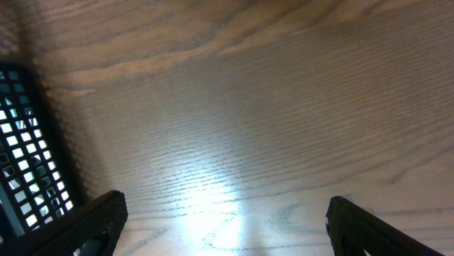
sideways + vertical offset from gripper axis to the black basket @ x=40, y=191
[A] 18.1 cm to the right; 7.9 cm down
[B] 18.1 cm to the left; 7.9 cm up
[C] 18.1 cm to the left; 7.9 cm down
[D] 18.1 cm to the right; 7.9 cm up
[C] 18.1 cm to the left; 7.9 cm down
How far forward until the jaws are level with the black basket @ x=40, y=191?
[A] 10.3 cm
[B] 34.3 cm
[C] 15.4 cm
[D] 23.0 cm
[A] 10.3 cm
